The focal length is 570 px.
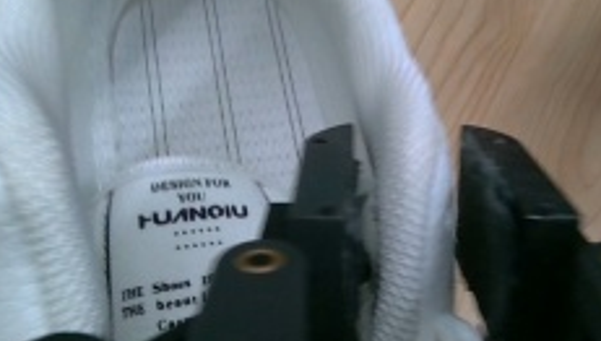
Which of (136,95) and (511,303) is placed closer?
(511,303)

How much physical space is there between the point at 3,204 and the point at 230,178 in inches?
1.56

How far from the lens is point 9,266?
0.102 metres

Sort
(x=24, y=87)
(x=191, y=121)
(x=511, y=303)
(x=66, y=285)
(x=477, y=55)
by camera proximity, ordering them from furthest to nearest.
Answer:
(x=477, y=55)
(x=191, y=121)
(x=24, y=87)
(x=66, y=285)
(x=511, y=303)

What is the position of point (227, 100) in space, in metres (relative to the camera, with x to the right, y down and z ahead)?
(-0.020, -0.020, 0.165)

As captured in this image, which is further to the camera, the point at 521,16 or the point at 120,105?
the point at 521,16

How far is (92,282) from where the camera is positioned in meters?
0.101

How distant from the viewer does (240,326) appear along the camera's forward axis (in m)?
0.062

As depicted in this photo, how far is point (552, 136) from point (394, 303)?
15.2 cm

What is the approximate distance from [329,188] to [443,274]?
0.025 metres

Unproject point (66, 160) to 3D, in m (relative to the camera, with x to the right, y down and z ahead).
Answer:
(-0.047, -0.002, 0.118)

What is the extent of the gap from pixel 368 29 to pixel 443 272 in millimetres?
57

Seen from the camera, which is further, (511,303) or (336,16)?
(336,16)

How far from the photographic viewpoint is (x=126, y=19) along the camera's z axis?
17.5cm

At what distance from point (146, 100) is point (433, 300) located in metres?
0.106

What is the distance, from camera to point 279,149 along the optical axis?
0.504 feet

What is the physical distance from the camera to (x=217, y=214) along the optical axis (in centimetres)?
10.6

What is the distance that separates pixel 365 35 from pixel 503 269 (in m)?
0.063

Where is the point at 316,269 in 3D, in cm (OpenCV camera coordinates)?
(0.2, 1.4, 7.8)

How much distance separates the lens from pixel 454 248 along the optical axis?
9.7 cm

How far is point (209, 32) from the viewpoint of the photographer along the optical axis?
176mm

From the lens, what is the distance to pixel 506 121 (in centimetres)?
20.9

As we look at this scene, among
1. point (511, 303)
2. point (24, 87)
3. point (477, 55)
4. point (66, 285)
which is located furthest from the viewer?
point (477, 55)
